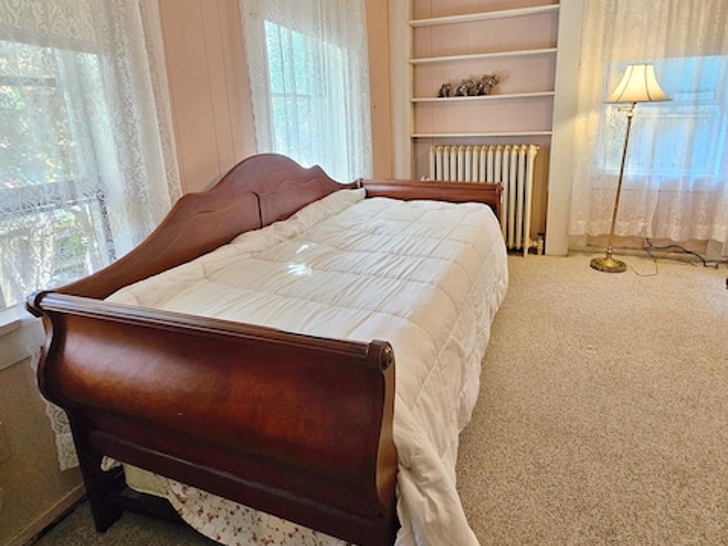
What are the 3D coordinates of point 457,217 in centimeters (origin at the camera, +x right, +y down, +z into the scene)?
(53, -32, 244)

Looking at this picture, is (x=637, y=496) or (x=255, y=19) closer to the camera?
(x=637, y=496)

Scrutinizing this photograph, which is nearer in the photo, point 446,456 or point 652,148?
point 446,456

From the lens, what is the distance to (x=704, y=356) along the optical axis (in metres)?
2.13

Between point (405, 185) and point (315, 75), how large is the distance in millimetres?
942

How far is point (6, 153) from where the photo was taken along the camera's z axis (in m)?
1.18

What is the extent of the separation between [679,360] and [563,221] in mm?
1759

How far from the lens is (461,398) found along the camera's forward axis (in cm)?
146

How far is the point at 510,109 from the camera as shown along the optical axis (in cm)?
367

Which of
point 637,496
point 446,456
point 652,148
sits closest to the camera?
point 446,456

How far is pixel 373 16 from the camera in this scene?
3323 mm

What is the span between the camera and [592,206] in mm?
3543

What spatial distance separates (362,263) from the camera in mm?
1783

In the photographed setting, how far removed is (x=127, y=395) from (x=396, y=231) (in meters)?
1.44

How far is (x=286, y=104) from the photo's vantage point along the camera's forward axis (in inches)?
90.1

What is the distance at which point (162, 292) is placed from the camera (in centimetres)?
143

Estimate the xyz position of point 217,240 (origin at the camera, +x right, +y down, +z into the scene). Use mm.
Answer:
(-615, -146, 1883)

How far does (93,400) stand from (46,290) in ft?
1.03

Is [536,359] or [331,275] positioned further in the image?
[536,359]

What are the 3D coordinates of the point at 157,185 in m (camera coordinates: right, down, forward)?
(-0.74, -0.32, 1.60)

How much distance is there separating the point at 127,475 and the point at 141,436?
28cm

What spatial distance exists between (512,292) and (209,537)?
7.61 feet

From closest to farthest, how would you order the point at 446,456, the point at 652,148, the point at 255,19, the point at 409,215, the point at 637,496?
the point at 446,456, the point at 637,496, the point at 255,19, the point at 409,215, the point at 652,148
